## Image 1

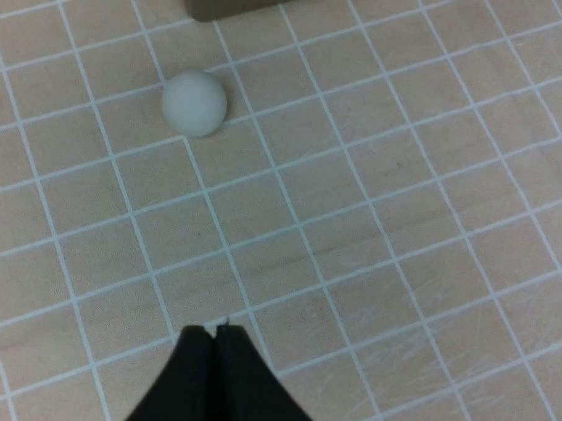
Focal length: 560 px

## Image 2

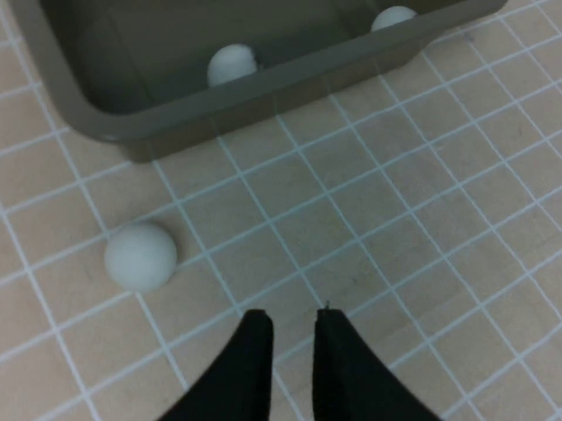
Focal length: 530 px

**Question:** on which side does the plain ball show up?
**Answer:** Left.

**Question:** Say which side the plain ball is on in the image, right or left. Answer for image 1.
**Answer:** Left.

